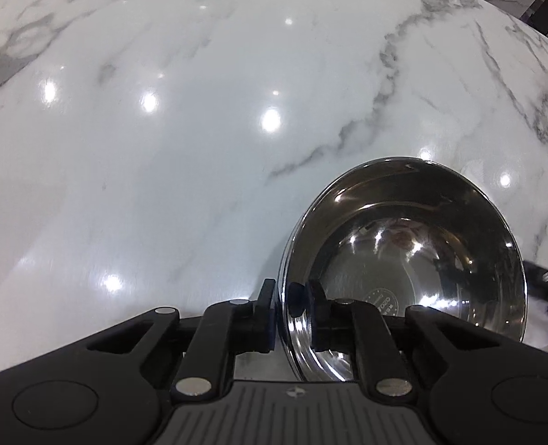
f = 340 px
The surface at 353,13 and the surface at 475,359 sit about 311 mm from each other.
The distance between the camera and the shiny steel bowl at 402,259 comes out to 184 mm.
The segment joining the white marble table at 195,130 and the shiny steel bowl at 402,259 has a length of 150 mm.
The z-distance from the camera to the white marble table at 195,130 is 211 mm.
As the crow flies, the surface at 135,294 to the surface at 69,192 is 78 mm.
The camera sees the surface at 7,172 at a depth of 181 mm.
